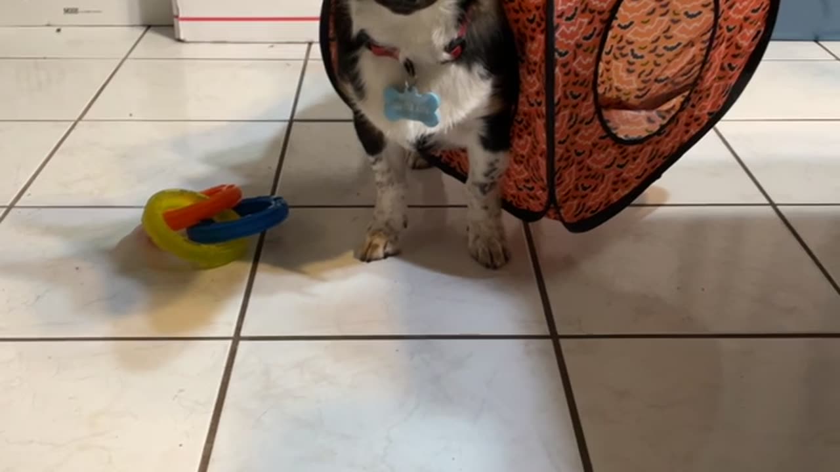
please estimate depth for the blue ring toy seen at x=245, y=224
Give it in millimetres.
~1381 millimetres

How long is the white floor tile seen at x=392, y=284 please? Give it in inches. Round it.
~12 inches

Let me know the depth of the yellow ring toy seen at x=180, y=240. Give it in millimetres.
~1357 millimetres

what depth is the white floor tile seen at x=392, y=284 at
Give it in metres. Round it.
~1.37 metres

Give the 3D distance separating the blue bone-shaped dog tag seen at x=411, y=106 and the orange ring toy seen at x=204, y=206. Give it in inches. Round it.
~11 inches

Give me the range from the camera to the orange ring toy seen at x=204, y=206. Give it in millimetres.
~1387 millimetres

